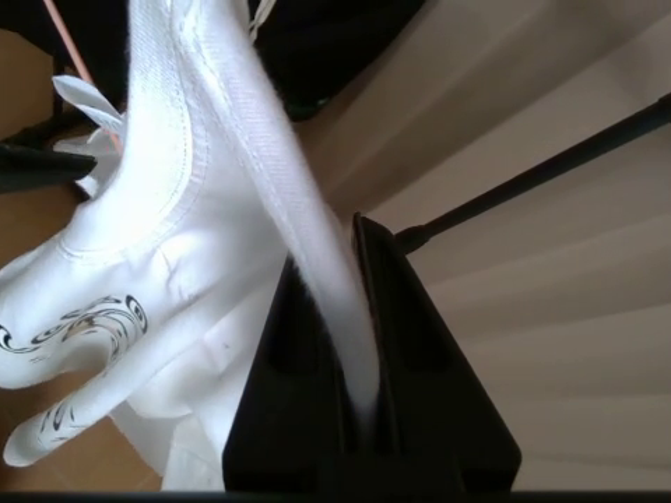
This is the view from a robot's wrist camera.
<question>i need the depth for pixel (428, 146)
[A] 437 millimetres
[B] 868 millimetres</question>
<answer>[B] 868 millimetres</answer>
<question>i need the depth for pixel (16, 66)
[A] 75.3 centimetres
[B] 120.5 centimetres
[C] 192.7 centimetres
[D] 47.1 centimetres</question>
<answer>[B] 120.5 centimetres</answer>
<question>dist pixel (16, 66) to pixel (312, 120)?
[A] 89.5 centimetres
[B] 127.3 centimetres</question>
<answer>[A] 89.5 centimetres</answer>
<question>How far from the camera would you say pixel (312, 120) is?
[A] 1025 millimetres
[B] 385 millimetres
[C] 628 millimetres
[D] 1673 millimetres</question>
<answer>[A] 1025 millimetres</answer>
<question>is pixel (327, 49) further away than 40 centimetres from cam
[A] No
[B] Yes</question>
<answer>[B] Yes</answer>
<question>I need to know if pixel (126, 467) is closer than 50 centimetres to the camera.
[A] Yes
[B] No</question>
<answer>[B] No</answer>
